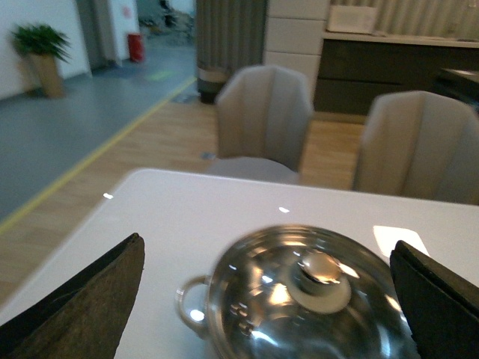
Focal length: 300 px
### Is the gripper to the left of the pot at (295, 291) in the image? Write 1 for yes and 0 for no.
1

### on the wrist cam picture how far up or down is the pot from where the fingers aim
Give it in centimetres.
21.6 down

### Looking at this photo, what's the depth of the pot? Give it in centimetres. Leave out the unit.
35.1

